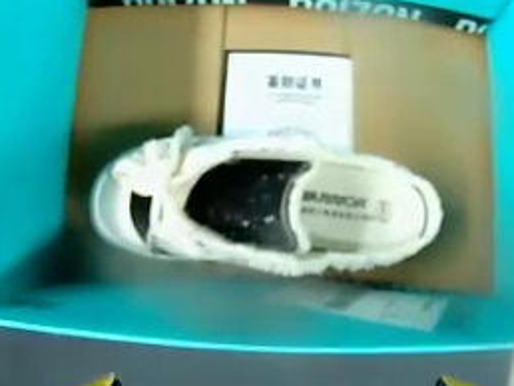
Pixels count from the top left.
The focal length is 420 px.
<question>the move from the white paper slip at pixel x=273, y=90 to the shoe at pixel x=283, y=203 in camera left/right, up/down, forward/back? I need it in meters.</question>
<answer>0.008 m right, 0.106 m down, 0.092 m back</answer>
<question>Can you tell me if the shoe is narrow enough for a gripper that opens to 0.2 m? Answer yes or no.</question>
<answer>yes</answer>
